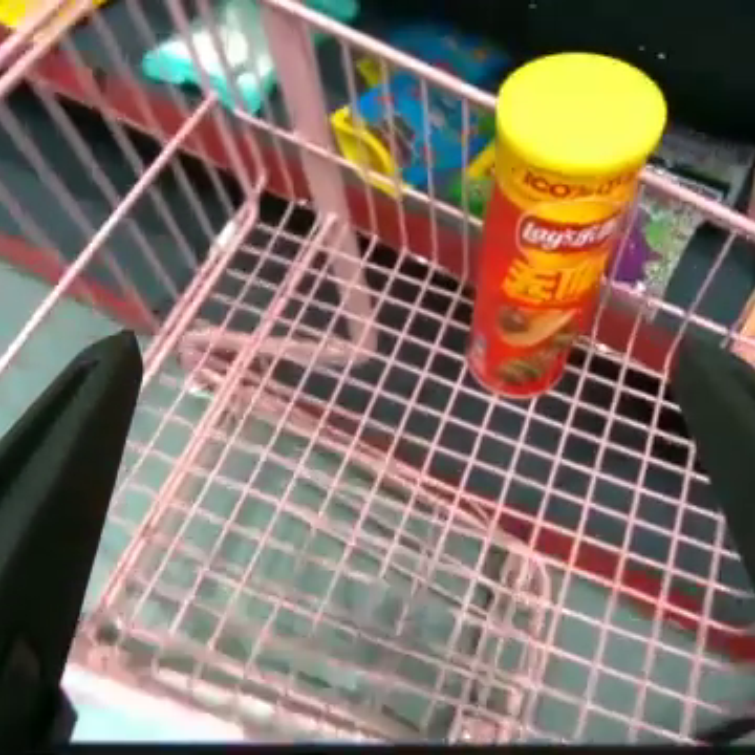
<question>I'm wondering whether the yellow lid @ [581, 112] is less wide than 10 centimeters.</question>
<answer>yes</answer>
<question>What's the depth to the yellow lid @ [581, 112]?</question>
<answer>around 28.0 centimeters</answer>
